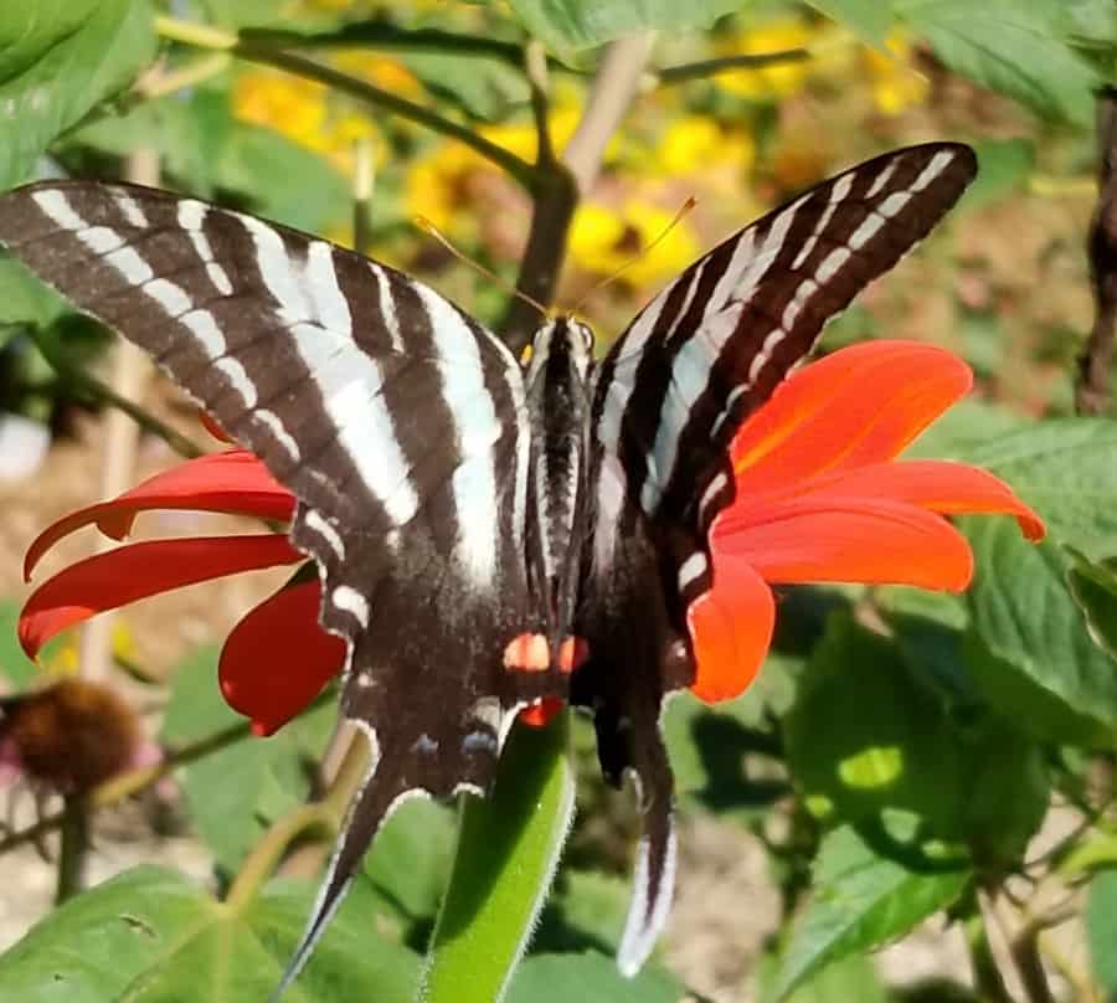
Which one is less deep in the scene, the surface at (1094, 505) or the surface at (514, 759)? the surface at (514, 759)
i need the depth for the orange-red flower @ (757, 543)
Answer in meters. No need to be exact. 0.23 m
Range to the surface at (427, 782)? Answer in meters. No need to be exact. 0.22 m
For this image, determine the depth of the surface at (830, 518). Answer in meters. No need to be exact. 0.22 m
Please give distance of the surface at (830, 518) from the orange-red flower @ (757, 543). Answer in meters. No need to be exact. 0.01 m
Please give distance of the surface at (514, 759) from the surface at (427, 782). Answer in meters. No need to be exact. 0.01 m
